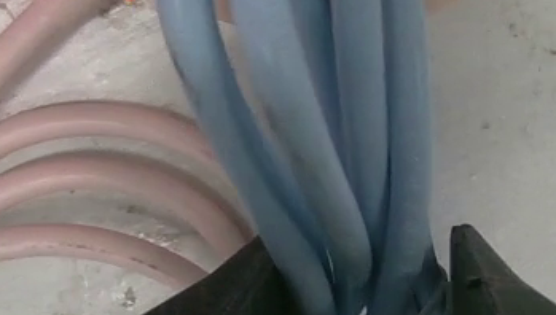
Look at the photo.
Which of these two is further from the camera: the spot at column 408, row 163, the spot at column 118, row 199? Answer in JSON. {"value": "spot at column 118, row 199"}
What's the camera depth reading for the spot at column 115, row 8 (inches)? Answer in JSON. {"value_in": 6.1}
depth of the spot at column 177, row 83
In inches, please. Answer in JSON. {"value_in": 6.2}
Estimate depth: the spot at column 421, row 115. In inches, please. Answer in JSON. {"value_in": 4.3}
